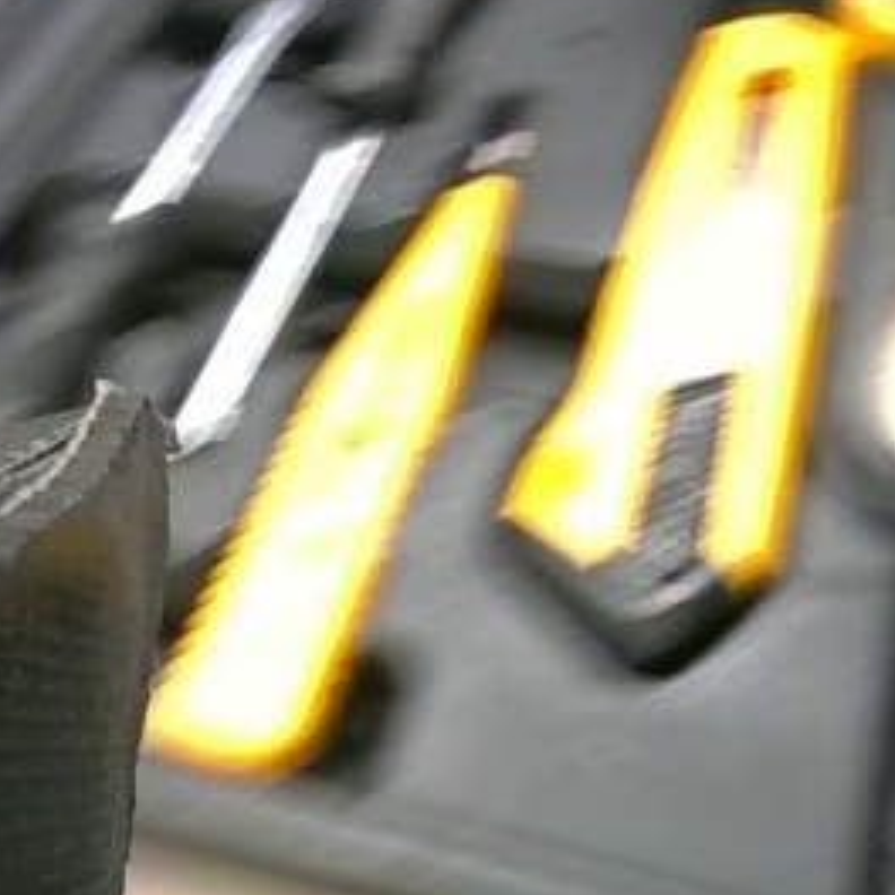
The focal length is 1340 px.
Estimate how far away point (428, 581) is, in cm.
18.3
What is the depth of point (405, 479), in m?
0.20
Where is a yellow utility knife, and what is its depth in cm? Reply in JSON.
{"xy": [245, 703], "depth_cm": 16.9}
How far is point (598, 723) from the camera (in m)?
0.17
